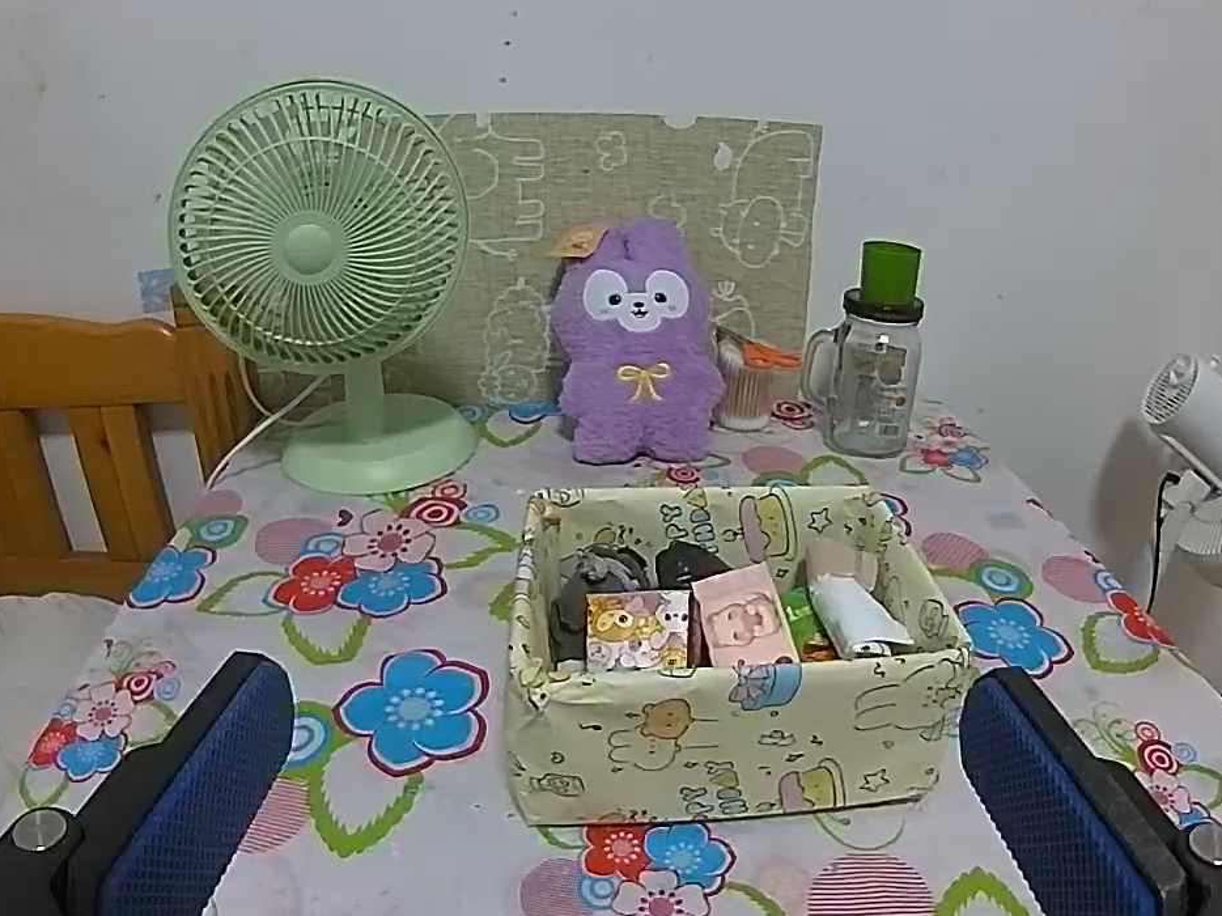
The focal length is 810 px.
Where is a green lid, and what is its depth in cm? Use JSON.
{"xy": [891, 275], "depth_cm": 64.6}
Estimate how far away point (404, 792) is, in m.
0.353
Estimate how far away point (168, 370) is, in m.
0.714
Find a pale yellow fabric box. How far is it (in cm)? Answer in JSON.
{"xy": [733, 741], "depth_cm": 31.3}
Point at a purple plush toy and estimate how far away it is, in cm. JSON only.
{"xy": [637, 344], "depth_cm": 67.0}
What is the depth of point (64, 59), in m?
0.603
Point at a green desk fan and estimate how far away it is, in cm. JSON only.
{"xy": [327, 276], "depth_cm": 50.9}
